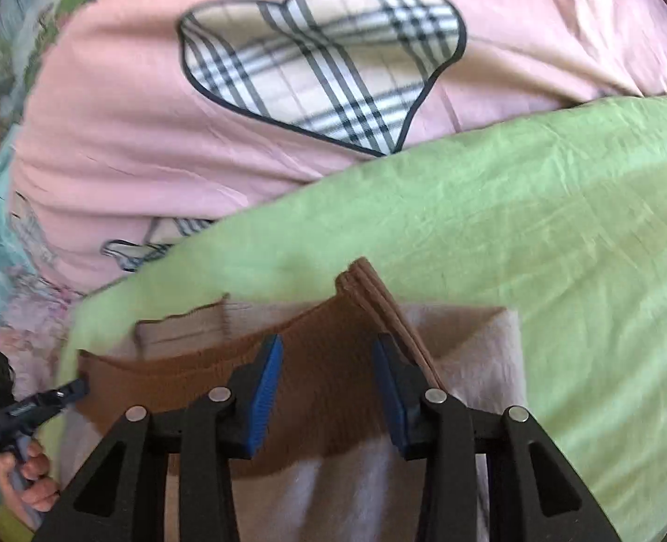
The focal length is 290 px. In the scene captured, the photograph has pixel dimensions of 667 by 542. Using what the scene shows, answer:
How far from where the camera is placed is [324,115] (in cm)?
19.4

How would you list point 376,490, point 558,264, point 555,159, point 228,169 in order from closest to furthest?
point 376,490 < point 558,264 < point 555,159 < point 228,169

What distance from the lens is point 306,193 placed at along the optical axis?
0.747 feet

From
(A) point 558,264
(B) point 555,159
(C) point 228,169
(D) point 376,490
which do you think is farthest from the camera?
(C) point 228,169

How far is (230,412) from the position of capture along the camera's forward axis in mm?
72

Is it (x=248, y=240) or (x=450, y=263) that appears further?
(x=248, y=240)

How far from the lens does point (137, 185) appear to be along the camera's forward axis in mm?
243

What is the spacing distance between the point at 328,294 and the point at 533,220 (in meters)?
0.141

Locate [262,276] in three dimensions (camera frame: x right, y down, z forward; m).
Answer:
(-0.056, 0.005, 0.219)

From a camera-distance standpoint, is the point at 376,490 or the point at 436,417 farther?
the point at 376,490

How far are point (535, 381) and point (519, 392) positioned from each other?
0.80 inches

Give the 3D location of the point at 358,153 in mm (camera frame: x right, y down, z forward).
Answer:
(21, -94, 217)

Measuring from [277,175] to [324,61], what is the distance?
0.110 metres

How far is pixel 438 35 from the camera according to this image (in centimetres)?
13.0

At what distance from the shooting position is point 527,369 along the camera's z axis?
4.30 inches

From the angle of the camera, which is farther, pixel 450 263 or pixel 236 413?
pixel 450 263

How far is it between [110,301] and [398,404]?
44.0 centimetres

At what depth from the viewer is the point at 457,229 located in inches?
6.51

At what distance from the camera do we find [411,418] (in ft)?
0.237

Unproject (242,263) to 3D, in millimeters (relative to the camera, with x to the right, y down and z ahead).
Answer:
(-76, -6, 232)

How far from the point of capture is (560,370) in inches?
3.89

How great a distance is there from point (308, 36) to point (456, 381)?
0.222 meters

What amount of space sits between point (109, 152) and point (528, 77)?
0.383 meters
